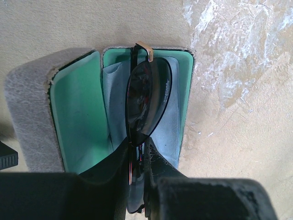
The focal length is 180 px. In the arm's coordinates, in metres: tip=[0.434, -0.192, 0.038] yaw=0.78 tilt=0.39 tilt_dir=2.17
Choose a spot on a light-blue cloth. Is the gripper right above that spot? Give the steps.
Light-blue cloth: pixel (169, 132)
Spot straight below the gripper: (138, 141)
Error right in the picture ≈ 0.028 m
Error up in the picture ≈ 0.001 m
Picture right, in the arm's axes = (cos(yaw), sin(yaw)) = (cos(0.78), sin(0.78)) = (0.711, 0.703)
Picture up, in the arm's axes = (-sin(yaw), cos(yaw)) = (-0.703, 0.711)
Move = error right × picture right + error up × picture up = 0.028 × (0.711, 0.703) + 0.001 × (-0.703, 0.711) = (0.019, 0.020) m
Target = tip + move = (0.434, -0.192) + (0.019, 0.020) = (0.453, -0.172) m
Distance to move = √(0.019² + 0.020²) = 0.028 m
Lined up (within 0.02 m)? 0.028 ≥ 0.02, so no
